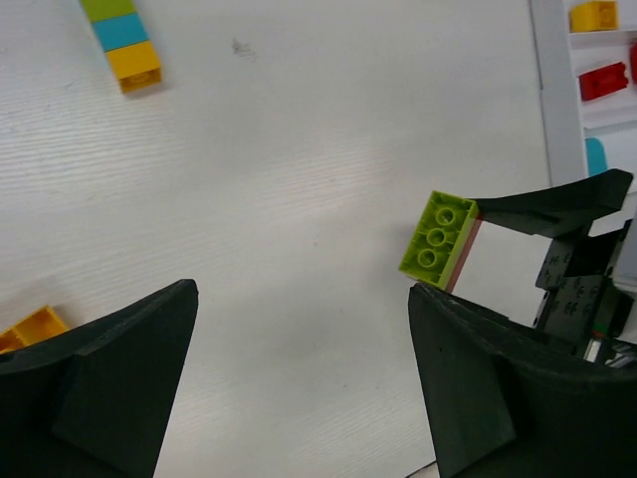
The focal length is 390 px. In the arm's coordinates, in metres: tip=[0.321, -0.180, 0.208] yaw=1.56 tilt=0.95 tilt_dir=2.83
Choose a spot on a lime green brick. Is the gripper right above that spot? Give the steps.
Lime green brick: pixel (448, 219)
Going straight down, the gripper lands at: (221, 266)
Offset right in the picture ≈ 0.140 m
Offset up in the picture ≈ 0.036 m
Picture right, in the arm's axes = (cos(yaw), sin(yaw)) = (cos(1.56), sin(1.56)) = (0.011, 1.000)
Picture up, in the arm's axes = (-sin(yaw), cos(yaw)) = (-1.000, 0.011)
Move = offset right * picture right + offset up * picture up = 0.140 * (0.011, 1.000) + 0.036 * (-1.000, 0.011) = (-0.034, 0.140) m
Goal = tip + move = (0.321, -0.180) + (-0.034, 0.140) = (0.287, -0.040) m
Distance to move = sqrt((-0.034)^2 + 0.140^2) = 0.144 m
Lined up (within 0.02 m)? 0.144 >= 0.02, so no
